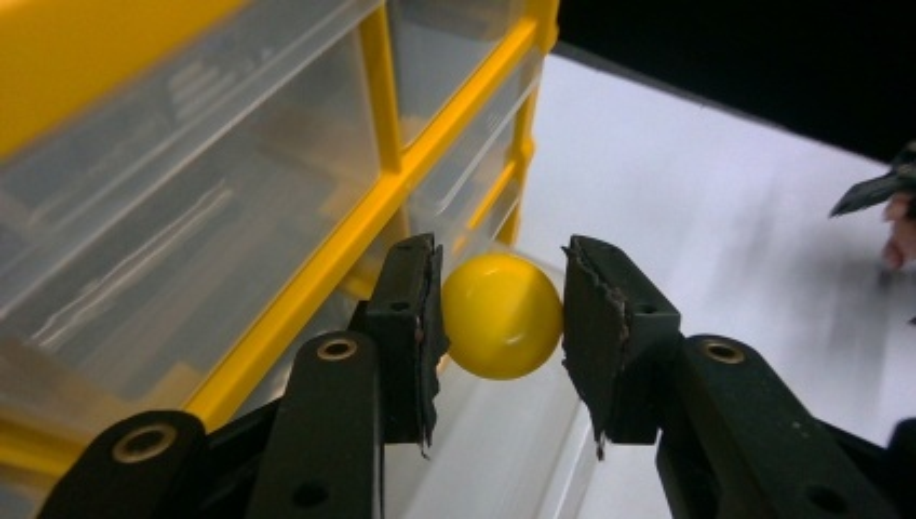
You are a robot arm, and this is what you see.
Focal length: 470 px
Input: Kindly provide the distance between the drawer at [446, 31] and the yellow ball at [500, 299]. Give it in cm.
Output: 11.5 cm.
